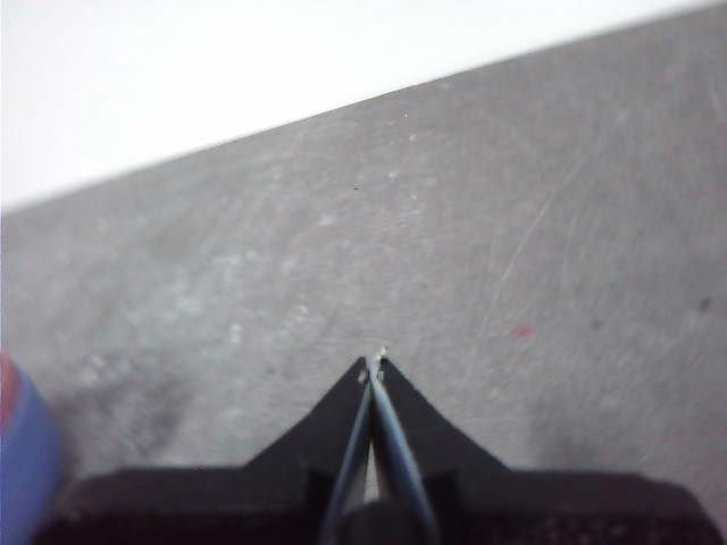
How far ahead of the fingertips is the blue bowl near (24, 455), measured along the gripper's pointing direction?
It's 0.080 metres.
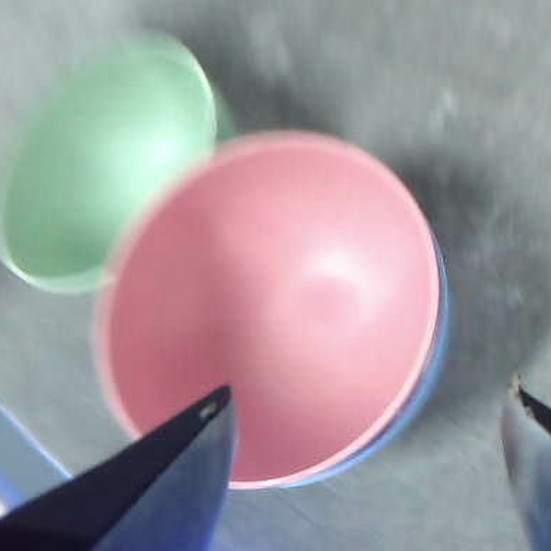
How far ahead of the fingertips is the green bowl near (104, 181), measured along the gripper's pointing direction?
It's 0.296 metres.
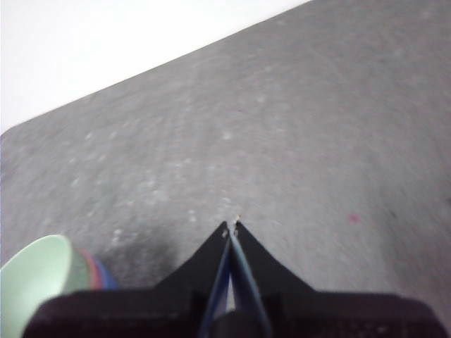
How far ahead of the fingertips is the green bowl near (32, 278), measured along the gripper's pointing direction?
It's 0.168 metres.
